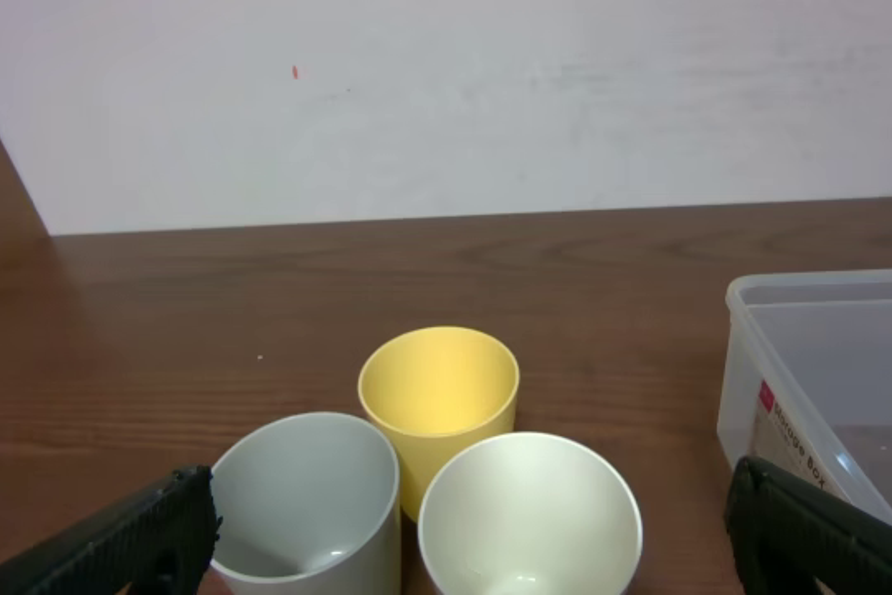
* **the container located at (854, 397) L/R of the gripper:** right
* **jaw tips to the container forward along the approach axis:** 0.181 m
